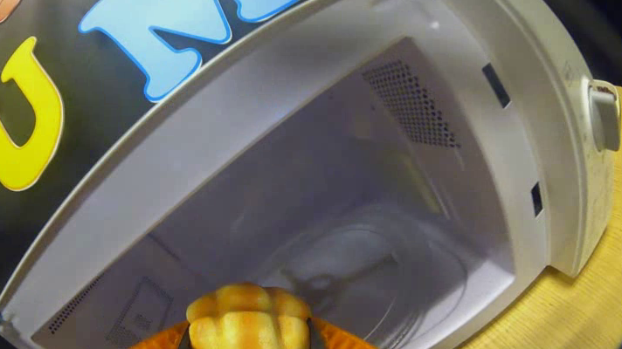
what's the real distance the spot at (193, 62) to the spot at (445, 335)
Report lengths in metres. It comes to 0.477 metres.
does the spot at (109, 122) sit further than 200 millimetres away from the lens Yes.
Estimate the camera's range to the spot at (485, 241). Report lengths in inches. It's roughly 6.3 inches from the lens.
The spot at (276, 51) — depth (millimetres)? 94 millimetres.
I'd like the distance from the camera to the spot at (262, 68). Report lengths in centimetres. Looks like 9.4 centimetres.
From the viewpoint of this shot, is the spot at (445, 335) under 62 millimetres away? No.
